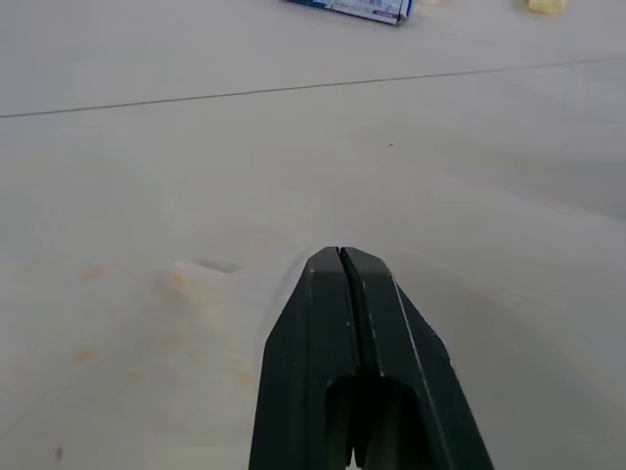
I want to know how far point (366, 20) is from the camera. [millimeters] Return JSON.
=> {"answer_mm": 405}
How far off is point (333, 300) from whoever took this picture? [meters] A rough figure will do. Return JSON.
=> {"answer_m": 0.07}
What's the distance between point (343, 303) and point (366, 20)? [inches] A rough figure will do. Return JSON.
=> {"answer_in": 16}
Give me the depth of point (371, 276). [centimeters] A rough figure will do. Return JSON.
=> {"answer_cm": 7}
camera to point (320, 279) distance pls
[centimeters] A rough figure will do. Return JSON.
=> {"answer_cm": 7}
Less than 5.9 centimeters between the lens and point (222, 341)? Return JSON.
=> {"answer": false}
